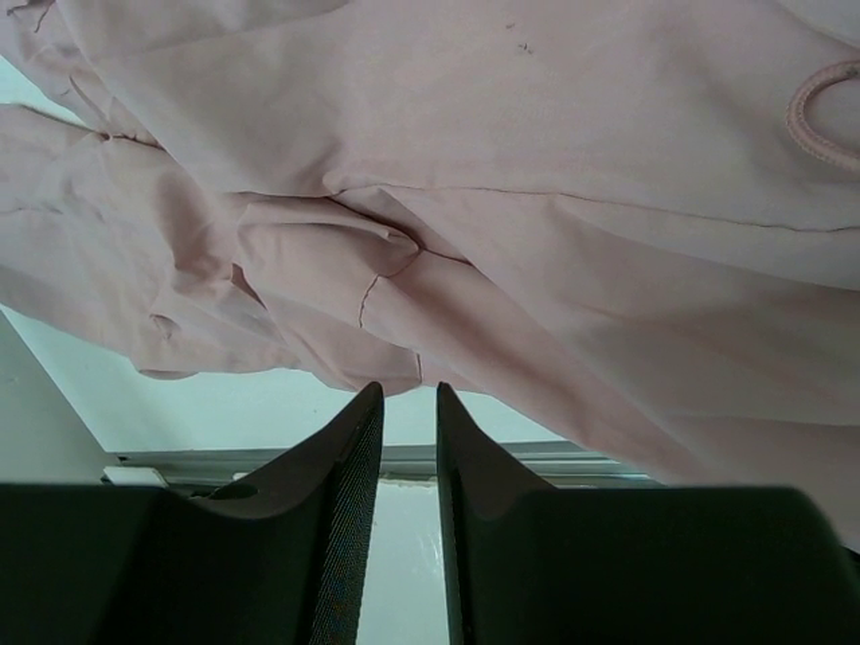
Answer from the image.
left or right: which way does the looped drawstring near (820, 147) go to reach the fabric near (556, 207)? Answer in JSON.
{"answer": "left"}

Moving 0.1 metres along the pointing direction, do the gripper's fingertips overshoot the looped drawstring near (820, 147)? Answer in JSON.
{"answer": true}

